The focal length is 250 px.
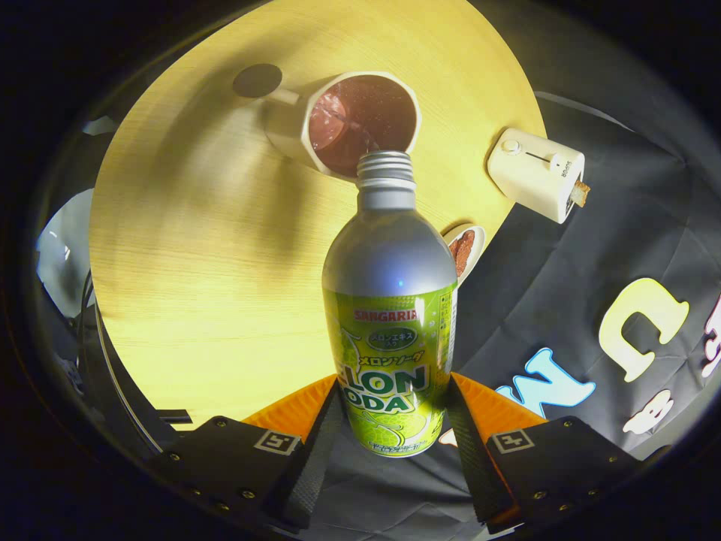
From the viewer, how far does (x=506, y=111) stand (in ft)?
1.11

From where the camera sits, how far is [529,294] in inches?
24.26

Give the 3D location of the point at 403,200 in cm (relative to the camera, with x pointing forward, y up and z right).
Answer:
(10.1, 3.5, 1.8)

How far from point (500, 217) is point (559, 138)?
0.45 m

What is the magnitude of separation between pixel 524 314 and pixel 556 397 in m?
0.36

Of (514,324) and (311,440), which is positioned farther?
(514,324)

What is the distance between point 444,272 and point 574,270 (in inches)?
28.88

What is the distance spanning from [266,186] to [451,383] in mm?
264

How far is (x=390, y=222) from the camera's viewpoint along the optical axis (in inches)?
3.80

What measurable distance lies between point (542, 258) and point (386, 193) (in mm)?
731

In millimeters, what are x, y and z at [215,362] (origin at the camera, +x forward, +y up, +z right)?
(327, -166, -245)

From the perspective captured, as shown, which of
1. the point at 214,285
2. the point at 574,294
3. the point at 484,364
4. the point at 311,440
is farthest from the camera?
the point at 484,364

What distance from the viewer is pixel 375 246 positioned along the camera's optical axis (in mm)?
92

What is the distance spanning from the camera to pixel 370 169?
3.87 inches

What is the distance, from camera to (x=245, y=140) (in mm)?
194

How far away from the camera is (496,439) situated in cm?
5.7

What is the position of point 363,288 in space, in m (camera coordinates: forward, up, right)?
(0.091, -0.007, 0.001)

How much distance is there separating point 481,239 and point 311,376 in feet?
1.79

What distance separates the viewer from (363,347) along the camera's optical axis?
9.7 cm

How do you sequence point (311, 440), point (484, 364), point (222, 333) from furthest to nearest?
point (484, 364), point (222, 333), point (311, 440)

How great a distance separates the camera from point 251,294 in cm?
30.6

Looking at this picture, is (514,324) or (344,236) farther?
(514,324)

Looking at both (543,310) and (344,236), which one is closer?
(344,236)
